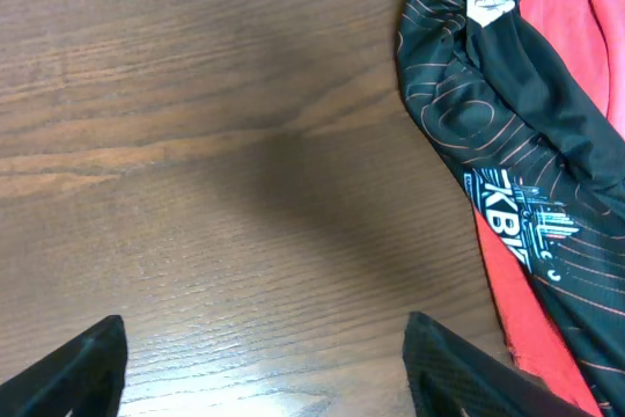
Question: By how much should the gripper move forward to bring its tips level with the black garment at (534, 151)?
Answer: About 0.169 metres.

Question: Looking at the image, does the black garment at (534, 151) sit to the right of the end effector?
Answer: Yes.

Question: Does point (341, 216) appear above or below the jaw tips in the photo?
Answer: Above.

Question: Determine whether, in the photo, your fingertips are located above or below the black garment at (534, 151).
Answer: Below.

